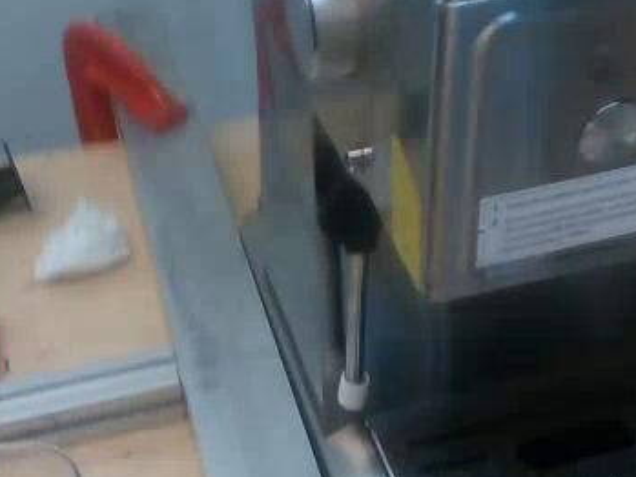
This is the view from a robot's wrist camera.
In this picture, how far from the camera is the aluminium beam near (237,421) in centimeters?
=> 52.0
What distance separates the spot at pixel (607,19) from the camera in centimeters?
=> 27.8
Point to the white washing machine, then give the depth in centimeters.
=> White washing machine not visible.
How far off is the espresso machine near (565,181) from whoever took this picture in centimeters?
=> 30.6
